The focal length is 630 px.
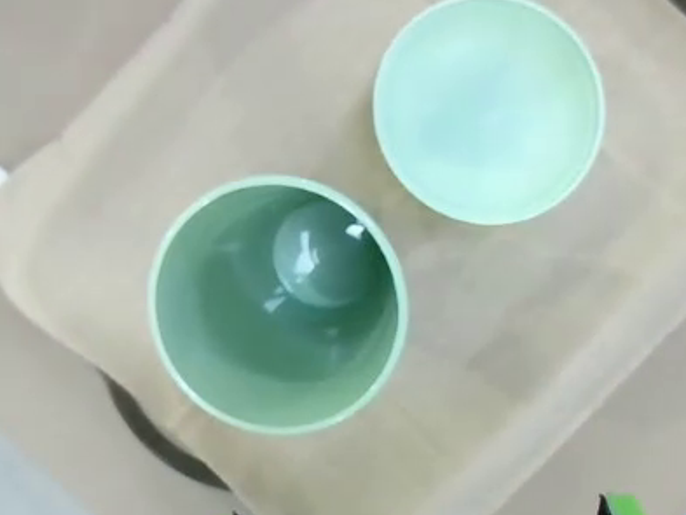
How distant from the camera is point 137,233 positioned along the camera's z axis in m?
0.366

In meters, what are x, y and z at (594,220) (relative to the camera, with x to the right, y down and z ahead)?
(0.143, -0.023, 0.343)

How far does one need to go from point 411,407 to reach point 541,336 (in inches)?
3.44

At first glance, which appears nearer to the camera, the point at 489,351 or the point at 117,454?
the point at 489,351

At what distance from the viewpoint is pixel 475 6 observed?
0.968ft

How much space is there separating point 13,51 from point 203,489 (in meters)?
0.317

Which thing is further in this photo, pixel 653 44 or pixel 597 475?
pixel 597 475

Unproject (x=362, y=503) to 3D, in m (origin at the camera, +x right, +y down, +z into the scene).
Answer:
(0.011, 0.150, 0.368)

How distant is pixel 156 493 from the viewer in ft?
1.300

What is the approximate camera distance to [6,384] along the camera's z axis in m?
0.396

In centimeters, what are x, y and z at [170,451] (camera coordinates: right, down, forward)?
(-10.3, 11.2, 35.4)

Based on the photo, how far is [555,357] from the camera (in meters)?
0.343

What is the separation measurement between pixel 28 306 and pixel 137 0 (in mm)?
198

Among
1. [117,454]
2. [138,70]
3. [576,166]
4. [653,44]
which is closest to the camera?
[576,166]

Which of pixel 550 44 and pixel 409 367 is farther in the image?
pixel 409 367

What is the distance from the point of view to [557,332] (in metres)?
0.345

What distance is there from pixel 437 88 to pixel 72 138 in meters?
0.222

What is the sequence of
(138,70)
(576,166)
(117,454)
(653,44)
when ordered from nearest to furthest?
(576,166) < (653,44) < (138,70) < (117,454)

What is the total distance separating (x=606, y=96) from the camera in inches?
13.23

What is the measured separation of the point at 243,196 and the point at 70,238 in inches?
7.59

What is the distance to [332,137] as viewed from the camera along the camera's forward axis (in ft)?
1.165

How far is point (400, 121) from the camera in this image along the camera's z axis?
0.316 m

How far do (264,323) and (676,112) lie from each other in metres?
0.261
